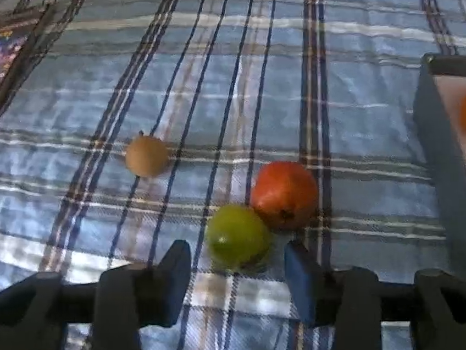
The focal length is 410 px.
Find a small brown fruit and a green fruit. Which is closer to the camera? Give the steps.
Small brown fruit: at (146, 153), depth ≈ 21.3 cm
Green fruit: at (237, 238), depth ≈ 17.1 cm
Depths: 17.1 < 21.3
Closer to the camera: green fruit
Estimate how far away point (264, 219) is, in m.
0.184
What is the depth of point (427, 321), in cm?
6.8
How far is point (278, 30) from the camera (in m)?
0.311
